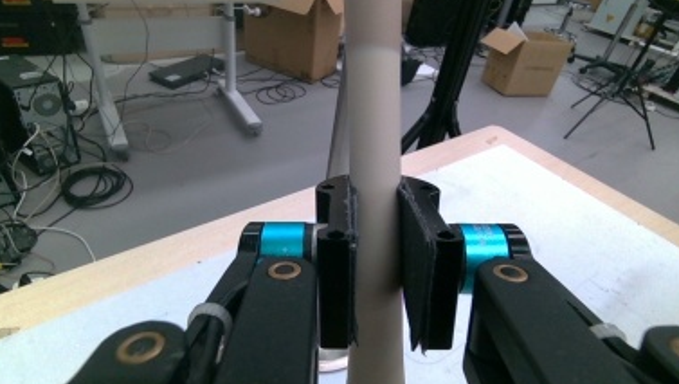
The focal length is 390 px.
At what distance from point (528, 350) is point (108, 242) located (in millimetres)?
1439

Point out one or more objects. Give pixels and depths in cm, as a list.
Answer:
- beige handle (373,155): 9.9 cm

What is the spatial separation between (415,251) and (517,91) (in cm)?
298.8

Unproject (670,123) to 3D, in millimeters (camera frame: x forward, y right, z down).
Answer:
(2716, 2309, -477)

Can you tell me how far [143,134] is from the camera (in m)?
1.759

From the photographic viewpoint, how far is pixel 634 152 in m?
2.289

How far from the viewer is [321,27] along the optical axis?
225.9cm

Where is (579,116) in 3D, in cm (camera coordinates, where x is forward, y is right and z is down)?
(259.2, 159.2, -50.3)

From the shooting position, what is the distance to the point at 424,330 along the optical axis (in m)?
0.082

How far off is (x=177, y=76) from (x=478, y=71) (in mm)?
2190

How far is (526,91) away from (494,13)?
1266mm

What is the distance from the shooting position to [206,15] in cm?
180.4

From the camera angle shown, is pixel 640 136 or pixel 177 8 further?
pixel 640 136

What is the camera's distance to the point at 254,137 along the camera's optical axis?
1859 millimetres

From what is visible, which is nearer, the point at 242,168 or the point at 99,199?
the point at 99,199

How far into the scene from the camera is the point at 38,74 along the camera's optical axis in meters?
1.367

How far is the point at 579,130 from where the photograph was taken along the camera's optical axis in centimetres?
242.3

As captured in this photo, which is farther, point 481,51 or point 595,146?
point 481,51
